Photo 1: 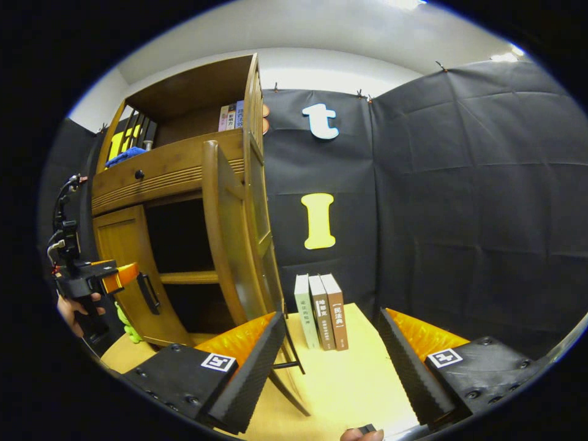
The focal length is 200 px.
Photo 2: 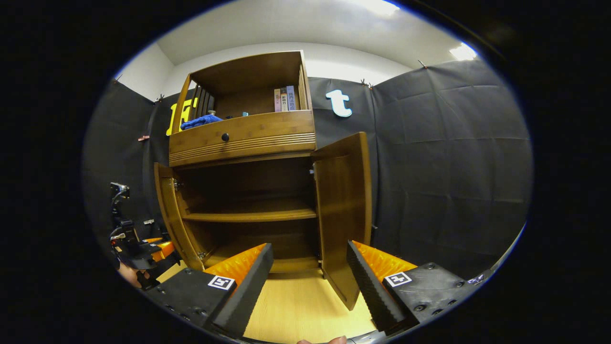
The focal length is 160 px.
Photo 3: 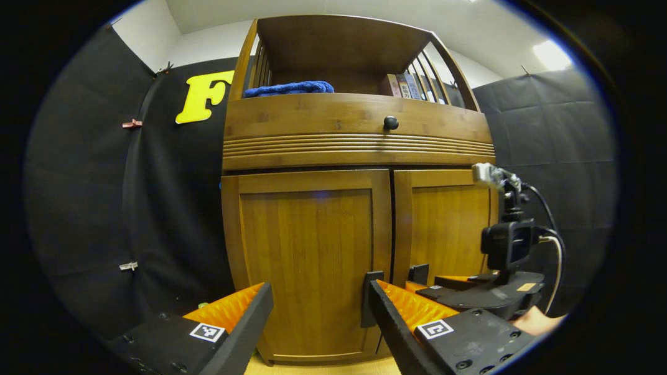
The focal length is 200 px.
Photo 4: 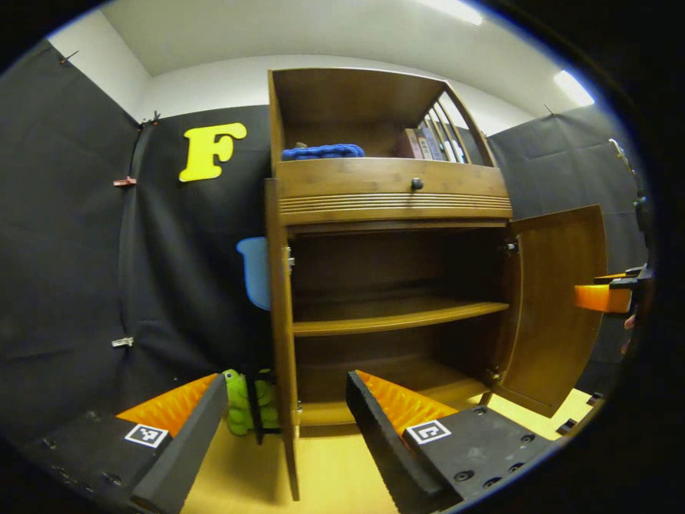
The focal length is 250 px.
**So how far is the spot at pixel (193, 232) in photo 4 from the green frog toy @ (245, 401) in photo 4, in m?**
0.711 m

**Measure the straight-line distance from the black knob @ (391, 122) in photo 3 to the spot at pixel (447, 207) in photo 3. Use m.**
0.208 m

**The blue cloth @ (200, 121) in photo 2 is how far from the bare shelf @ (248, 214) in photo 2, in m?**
0.449 m

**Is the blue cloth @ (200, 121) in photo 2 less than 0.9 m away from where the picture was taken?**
yep

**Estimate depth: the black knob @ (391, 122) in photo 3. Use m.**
0.309 m

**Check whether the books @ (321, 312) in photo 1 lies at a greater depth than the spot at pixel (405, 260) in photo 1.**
nope

